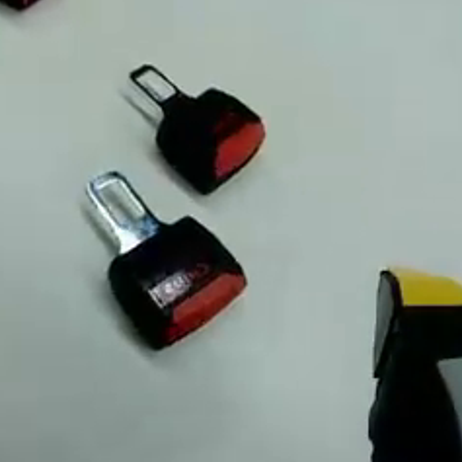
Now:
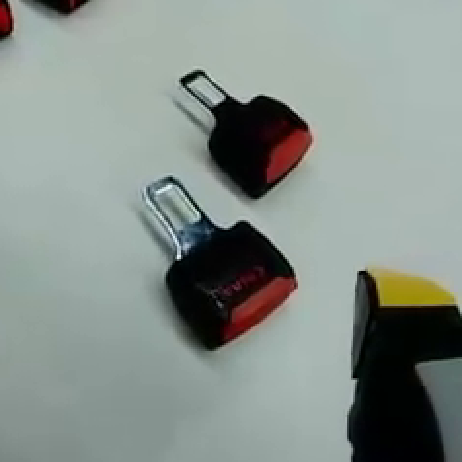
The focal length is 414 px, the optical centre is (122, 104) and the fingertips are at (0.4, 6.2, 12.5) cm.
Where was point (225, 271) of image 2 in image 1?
[168, 268]
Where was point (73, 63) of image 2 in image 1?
[25, 59]
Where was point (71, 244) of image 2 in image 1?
[17, 240]
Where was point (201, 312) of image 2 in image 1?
[145, 310]
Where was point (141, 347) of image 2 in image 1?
[87, 346]
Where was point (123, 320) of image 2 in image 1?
[70, 318]
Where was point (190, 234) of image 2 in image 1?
[133, 230]
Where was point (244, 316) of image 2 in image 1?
[188, 315]
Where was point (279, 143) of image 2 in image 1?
[228, 136]
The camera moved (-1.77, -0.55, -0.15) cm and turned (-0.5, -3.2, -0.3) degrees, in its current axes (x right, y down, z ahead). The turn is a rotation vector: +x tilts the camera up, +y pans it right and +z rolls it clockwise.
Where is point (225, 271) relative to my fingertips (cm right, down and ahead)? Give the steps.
Same point in image 1: (168, 268)
Lens distortion: too large to triangulate
Depth ≈ 17.5 cm
Right of the camera ≈ 4.7 cm
Down from the camera ≈ 7.7 cm
From the fingertips = (right, down, depth) - fingertips = (4.7, 7.7, 17.5) - (0.4, 6.2, 12.5) = (4.3, 1.5, 5.0) cm
If I closed now, would that point be between the fingertips? no
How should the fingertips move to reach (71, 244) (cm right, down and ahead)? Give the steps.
Same point in image 1: (17, 240)
Lens distortion: too large to triangulate
Depth ≈ 20.4 cm
Right of the camera ≈ -2.6 cm
Down from the camera ≈ 7.3 cm
From the fingertips = (right, down, depth) - fingertips = (-2.6, 7.3, 20.4) - (0.4, 6.2, 12.5) = (-3.0, 1.1, 7.9) cm
If I closed now, would that point be between the fingertips? no
